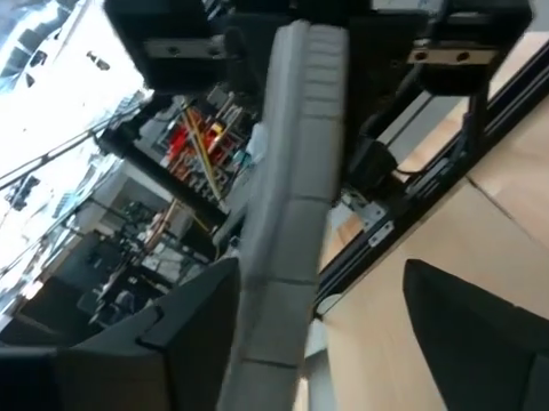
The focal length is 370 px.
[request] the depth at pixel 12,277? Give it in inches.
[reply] Pixel 12,277 sits about 178.4 in away.
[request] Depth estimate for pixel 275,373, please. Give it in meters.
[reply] 0.100 m from the camera.
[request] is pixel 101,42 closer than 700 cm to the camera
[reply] Yes
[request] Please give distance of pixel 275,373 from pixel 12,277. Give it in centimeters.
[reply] Best guess: 549.9 cm.
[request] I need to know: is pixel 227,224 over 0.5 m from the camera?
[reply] Yes
